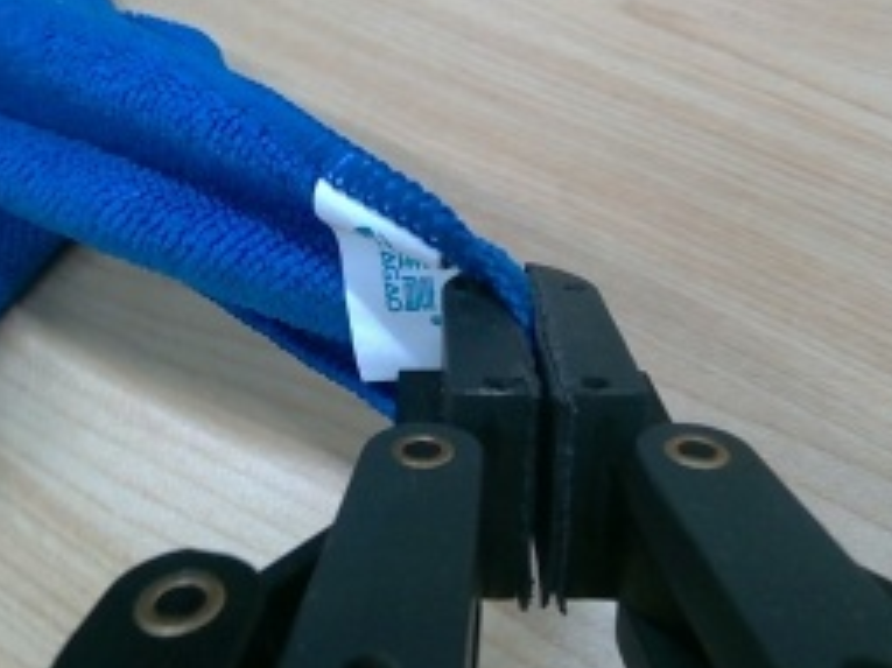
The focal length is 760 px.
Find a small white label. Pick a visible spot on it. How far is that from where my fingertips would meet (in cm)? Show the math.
Where the fingertips would meet: pixel (506, 323), depth ≈ 11.2 cm
Small white label: pixel (393, 271), depth ≈ 10.2 cm
Ahead = object depth − fingertip depth = 10.2 − 11.2 = -1.0 cm
Right of the fingertips ≈ -1.6 cm
Down from the fingertips ≈ -0.8 cm
Total distance = √(ahead² + right² + down²) = √((-1.0)² + (-1.6)² + (-0.8)²) = 2.0 cm
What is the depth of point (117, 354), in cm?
16.4
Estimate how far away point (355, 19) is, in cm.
21.4
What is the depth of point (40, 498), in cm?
14.9
